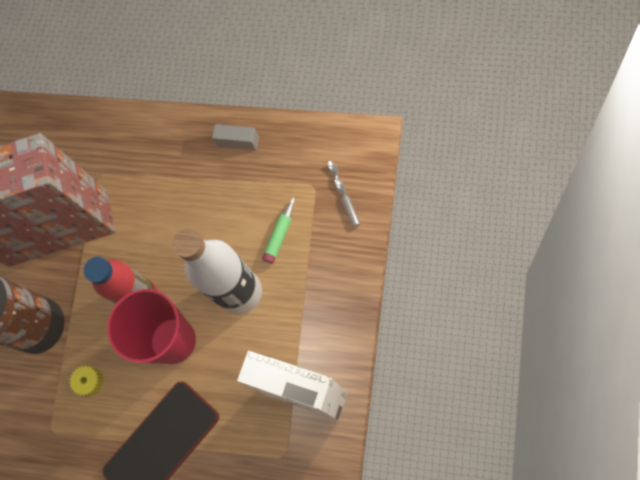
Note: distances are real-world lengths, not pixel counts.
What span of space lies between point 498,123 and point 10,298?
4.366 feet

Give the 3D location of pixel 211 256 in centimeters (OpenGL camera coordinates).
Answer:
(-11.5, -1.7, -85.3)

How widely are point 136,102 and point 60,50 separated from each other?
116.6 centimetres

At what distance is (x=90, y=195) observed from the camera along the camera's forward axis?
1024 mm

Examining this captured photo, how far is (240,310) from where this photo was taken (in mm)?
1006

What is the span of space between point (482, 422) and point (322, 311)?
87.2 centimetres

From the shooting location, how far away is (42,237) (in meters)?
1.028

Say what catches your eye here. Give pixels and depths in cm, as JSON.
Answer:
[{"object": "block", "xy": [235, 137], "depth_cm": 106.6}]

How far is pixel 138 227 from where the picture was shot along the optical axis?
108.0 cm

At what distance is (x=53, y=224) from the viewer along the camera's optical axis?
1001 millimetres

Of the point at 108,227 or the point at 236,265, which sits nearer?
the point at 236,265

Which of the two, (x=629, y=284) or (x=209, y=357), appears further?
(x=209, y=357)

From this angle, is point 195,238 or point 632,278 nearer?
point 632,278

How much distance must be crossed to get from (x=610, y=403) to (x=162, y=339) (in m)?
0.543

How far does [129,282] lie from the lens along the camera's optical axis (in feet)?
3.119

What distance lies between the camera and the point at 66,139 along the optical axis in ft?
3.726

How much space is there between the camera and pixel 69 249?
1.088m

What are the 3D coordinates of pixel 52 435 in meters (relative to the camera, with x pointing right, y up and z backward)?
(-0.339, -0.248, -1.019)
